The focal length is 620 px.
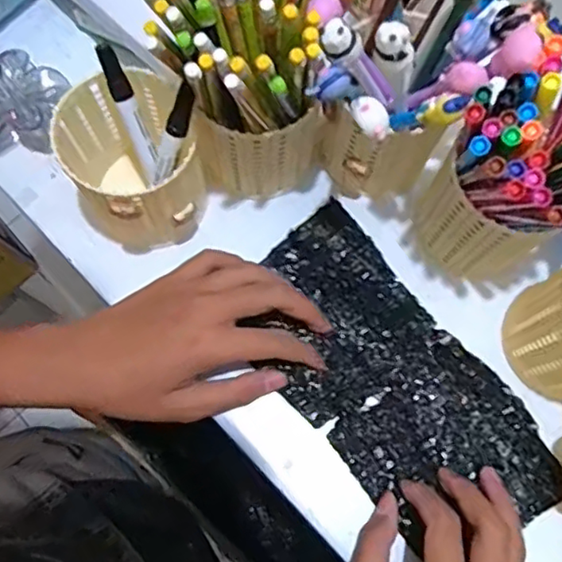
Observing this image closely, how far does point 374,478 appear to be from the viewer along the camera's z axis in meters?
0.41

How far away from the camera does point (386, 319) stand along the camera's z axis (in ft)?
1.41

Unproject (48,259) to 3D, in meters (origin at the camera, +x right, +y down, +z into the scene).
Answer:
(-0.511, -0.047, 1.361)

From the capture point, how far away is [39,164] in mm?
457

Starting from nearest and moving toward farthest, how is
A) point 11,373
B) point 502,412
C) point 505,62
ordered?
point 505,62 < point 11,373 < point 502,412

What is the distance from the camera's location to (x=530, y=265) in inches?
17.53

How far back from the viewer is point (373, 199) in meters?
0.46

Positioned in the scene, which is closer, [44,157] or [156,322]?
[156,322]

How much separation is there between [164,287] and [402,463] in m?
0.20

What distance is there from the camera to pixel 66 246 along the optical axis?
450mm

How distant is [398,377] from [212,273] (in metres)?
0.14

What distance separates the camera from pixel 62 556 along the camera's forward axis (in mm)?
418

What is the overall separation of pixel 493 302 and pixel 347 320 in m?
0.11

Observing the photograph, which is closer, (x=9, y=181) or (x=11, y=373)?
(x=11, y=373)

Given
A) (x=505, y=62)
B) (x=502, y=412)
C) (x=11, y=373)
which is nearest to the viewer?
(x=505, y=62)

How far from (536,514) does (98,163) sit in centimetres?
38.6

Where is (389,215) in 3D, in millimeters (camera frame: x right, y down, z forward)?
(80, -49, 459)

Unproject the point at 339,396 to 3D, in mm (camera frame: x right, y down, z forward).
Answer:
(40, 78, 419)

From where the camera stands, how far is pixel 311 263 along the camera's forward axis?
1.444 ft

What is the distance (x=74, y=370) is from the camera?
37.7cm

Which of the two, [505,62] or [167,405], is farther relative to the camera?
[167,405]

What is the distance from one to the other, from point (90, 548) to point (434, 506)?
24.4 centimetres

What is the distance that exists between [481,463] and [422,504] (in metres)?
0.06
